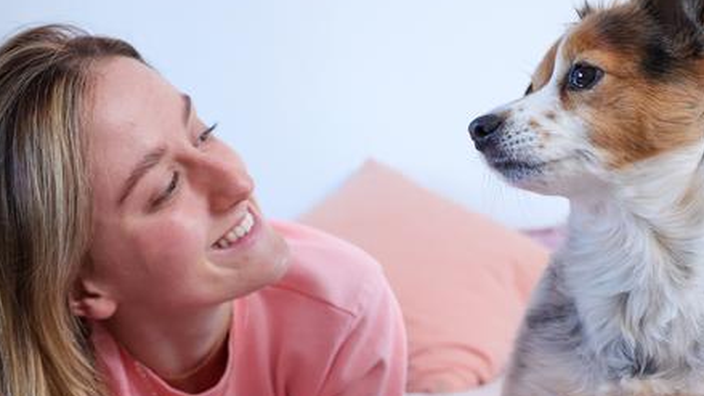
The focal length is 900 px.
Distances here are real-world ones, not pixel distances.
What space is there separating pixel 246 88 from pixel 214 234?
1.73 m

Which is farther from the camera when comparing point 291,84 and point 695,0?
point 291,84

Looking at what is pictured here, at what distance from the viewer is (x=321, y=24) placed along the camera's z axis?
10.0ft

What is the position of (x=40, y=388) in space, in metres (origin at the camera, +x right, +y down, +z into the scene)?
(-0.45, 0.27, 1.30)

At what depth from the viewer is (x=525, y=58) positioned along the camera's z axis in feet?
10.3

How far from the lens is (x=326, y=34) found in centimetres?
306

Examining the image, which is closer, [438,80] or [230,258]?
[230,258]

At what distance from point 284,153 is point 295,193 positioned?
14 centimetres

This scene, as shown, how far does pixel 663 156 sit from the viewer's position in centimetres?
114

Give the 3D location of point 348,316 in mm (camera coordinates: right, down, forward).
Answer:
(-5, 204, 1537)

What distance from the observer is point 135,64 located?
136 centimetres

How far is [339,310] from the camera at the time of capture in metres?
1.54

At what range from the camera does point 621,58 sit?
45.3 inches

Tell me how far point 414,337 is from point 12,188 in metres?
1.45

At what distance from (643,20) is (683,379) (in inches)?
18.5

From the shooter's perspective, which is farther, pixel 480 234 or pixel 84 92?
pixel 480 234

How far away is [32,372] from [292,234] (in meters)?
0.63

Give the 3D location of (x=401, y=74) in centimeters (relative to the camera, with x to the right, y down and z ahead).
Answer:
(17, -43, 313)

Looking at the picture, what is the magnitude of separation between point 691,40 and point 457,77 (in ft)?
6.55

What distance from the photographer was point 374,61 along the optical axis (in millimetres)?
3109

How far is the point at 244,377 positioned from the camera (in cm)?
155
